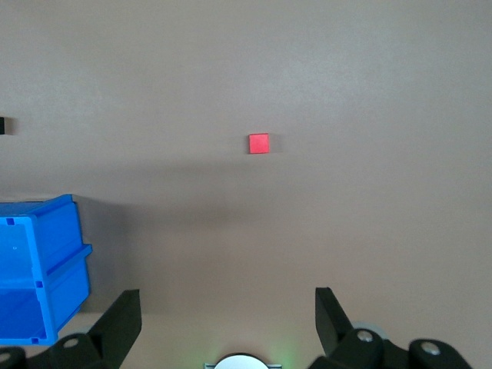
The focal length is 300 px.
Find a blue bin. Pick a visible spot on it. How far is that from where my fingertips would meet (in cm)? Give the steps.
Where the fingertips would meet: pixel (228, 294), depth ≈ 16.4 cm
Blue bin: pixel (43, 251), depth ≈ 53.0 cm
Forward = object depth − fingertip depth = 53.0 − 16.4 = 36.6 cm
Right of the fingertips ≈ -35.7 cm
Down from the fingertips ≈ 5.9 cm
Straight-line distance = √(forward² + right² + down²) = √(36.6² + (-35.7)² + 5.9²) = 51.5 cm
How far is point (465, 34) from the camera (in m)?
0.511
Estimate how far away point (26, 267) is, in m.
0.680
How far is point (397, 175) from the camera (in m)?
0.577
